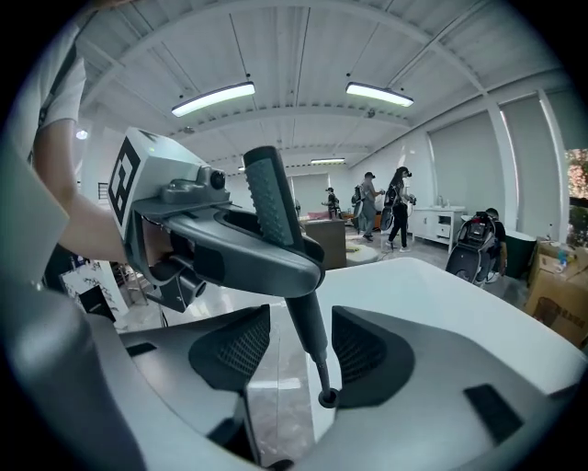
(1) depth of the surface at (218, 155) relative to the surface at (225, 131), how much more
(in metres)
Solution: 1.17 m more distance.
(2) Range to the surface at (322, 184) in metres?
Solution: 5.59 m or so.
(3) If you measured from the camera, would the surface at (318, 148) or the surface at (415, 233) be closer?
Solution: It's the surface at (415, 233).
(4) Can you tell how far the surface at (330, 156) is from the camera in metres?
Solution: 5.09 m.
